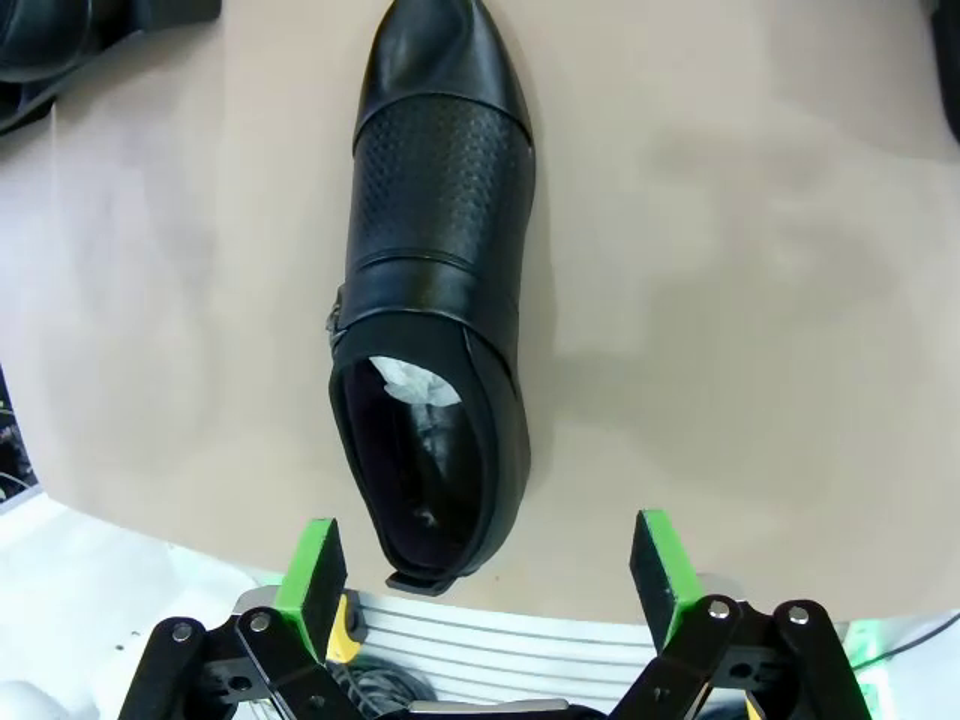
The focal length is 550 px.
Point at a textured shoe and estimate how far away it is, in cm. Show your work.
Position in the image: (431, 51)
Edges: (340, 294), (518, 298)
Size in the image = √((518 - 340)² + (298 - 294)²) = 178 px
True size ≈ 7.0 cm
Depth = focal length × true size / size in the image = 550 × 7.0 / 178 = 21.6 cm
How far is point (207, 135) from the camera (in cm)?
29.1
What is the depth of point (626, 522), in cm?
28.4
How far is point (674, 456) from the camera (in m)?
0.264
